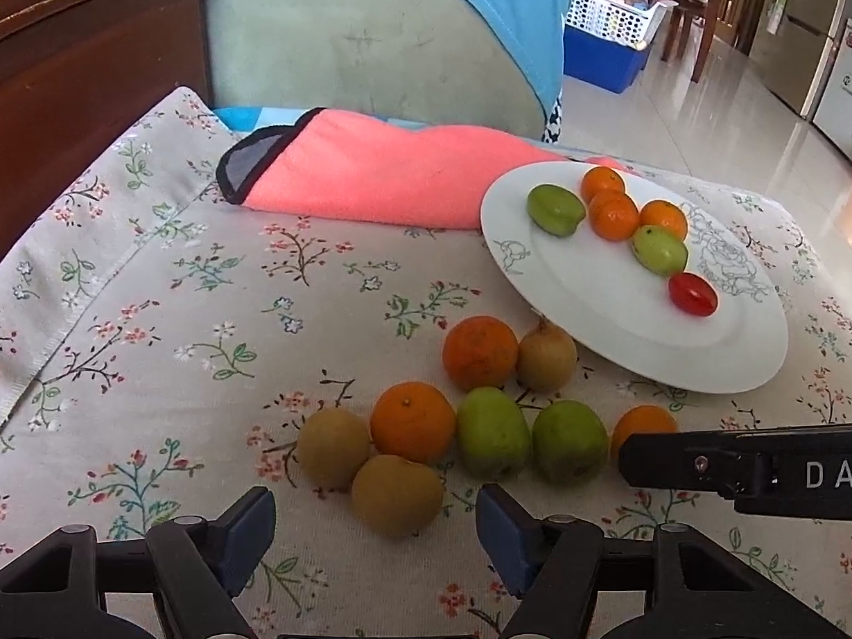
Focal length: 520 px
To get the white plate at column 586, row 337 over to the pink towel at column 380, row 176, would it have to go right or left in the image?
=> left
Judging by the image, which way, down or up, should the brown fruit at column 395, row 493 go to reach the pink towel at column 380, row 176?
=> up
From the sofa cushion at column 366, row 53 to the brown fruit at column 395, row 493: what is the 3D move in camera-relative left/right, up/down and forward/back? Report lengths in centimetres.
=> right: 1.7 cm, down: 31.6 cm and back: 22.2 cm
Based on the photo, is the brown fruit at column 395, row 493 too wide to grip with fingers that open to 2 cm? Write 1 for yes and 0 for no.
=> 1
